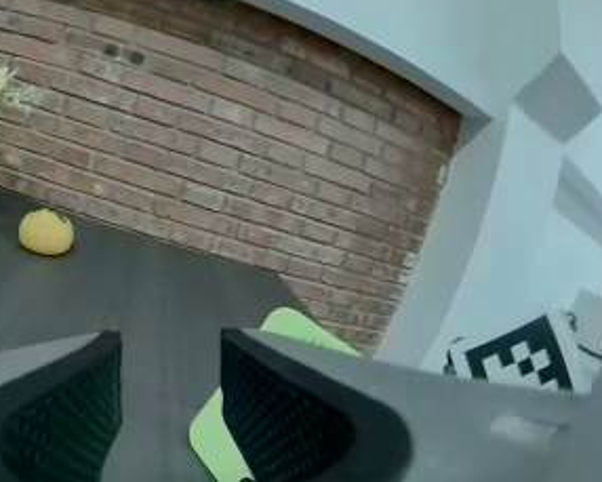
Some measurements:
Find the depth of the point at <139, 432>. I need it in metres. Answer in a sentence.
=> The distance from the camera to the point at <139, 432> is 0.269 metres.
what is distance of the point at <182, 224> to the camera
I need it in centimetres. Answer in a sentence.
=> In this image, the depth of the point at <182, 224> is roughly 82.7 centimetres.
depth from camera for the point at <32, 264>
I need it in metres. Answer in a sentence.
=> The range from the camera to the point at <32, 264> is 0.406 metres.
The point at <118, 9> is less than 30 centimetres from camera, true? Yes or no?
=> No
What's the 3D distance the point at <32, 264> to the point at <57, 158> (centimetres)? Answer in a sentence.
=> Going straight from the point at <32, 264> to the point at <57, 158> covers 38.9 centimetres.
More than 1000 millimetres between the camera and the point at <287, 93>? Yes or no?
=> No
